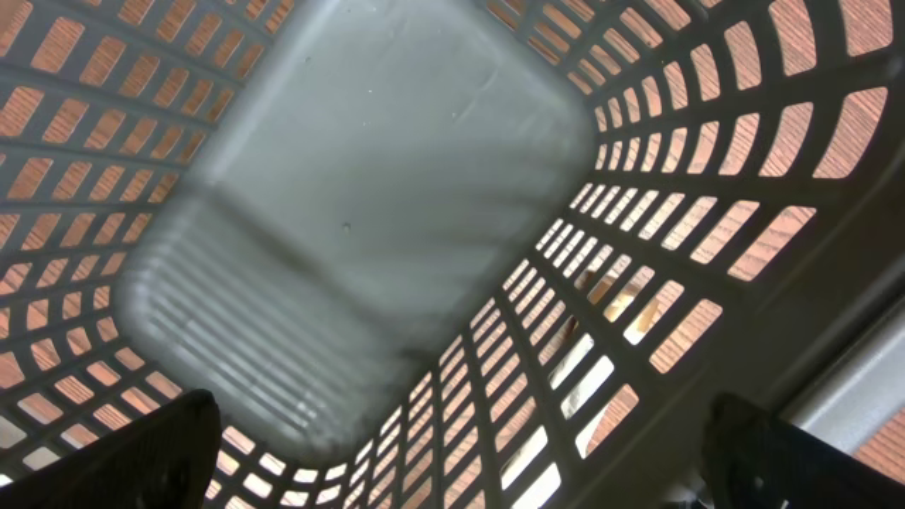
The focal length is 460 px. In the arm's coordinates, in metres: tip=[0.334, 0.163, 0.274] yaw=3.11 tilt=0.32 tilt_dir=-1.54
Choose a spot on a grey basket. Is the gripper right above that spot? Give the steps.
Grey basket: pixel (704, 276)
Spot straight below the gripper: (459, 253)
Gap right in the picture ≈ 0.083 m
Gap up in the picture ≈ 0.020 m (as if seen from straight overhead; perspective puts the point's pixel below the landing spot)
Picture right, in the arm's axes = (cos(yaw), sin(yaw)) = (cos(3.11), sin(3.11)) = (-1.000, 0.032)
Picture up, in the arm's axes = (-sin(yaw), cos(yaw)) = (-0.032, -1.000)
Move = gap right × picture right + gap up × picture up = 0.083 × (-1.000, 0.032) + 0.020 × (-0.032, -1.000) = (-0.084, -0.017) m
Goal = tip + move = (0.334, 0.163) + (-0.084, -0.017) = (0.250, 0.146) m
Length of the move = √((-0.084)² + (-0.017)²) = 0.086 m
Lined up (within 0.02 m)? 0.086 ≥ 0.02, so no
